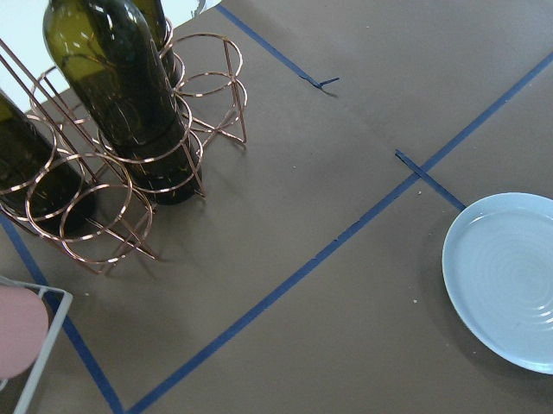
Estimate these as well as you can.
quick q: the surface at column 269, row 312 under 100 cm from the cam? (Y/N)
Y

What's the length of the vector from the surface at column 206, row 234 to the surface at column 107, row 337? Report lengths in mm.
143

